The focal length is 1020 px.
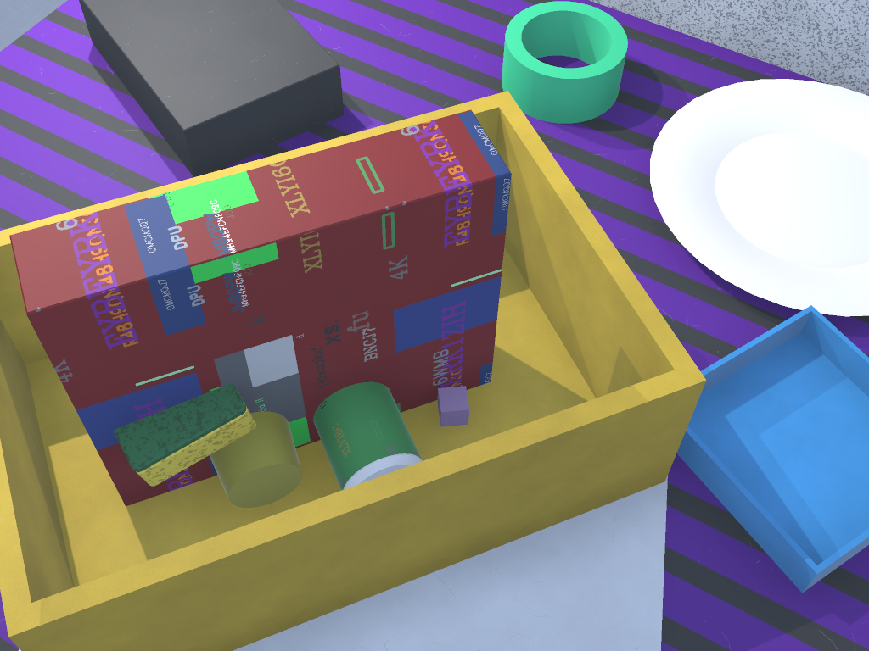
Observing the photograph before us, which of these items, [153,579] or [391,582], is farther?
[391,582]

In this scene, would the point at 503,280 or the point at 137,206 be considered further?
the point at 503,280

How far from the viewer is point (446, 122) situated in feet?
1.853

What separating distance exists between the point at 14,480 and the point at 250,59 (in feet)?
1.380

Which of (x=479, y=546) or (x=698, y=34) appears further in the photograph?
(x=698, y=34)

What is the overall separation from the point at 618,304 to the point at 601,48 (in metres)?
0.356

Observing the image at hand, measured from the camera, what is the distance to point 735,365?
704 millimetres

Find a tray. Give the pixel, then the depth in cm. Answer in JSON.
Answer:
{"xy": [789, 443], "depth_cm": 68.0}

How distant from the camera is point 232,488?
607 mm

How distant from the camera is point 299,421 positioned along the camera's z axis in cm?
64.9

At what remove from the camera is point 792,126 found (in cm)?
86.0

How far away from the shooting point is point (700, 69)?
91.1 cm

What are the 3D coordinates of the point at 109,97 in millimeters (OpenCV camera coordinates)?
(-281, -197, 881)

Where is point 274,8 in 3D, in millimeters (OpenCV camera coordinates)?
(-136, -270, 870)

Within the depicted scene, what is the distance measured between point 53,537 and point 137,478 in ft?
0.190

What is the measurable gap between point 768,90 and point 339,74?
1.200ft

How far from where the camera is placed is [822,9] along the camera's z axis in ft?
2.804

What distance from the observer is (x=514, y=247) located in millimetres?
759

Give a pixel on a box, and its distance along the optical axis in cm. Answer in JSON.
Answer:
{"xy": [277, 286], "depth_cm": 54.0}
